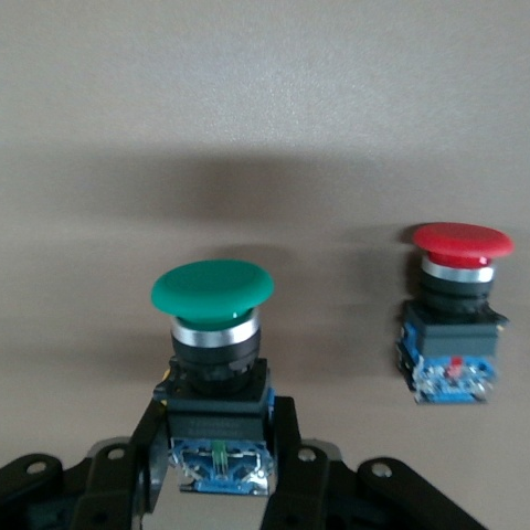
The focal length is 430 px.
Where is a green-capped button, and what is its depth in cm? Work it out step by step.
Location: (212, 293)
Edge pixels: (151, 293), (271, 293)
Size in the image = 271 - 151 = 120 px
Actual size ≈ 3.7 cm
Depth = focal length · actual size / size in the image = 430 · 3.7 / 120 = 13.3 cm
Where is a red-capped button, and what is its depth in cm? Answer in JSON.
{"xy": [457, 245], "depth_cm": 17.2}
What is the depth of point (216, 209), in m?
0.20
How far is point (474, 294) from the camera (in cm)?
17.8
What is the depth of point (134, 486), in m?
0.11
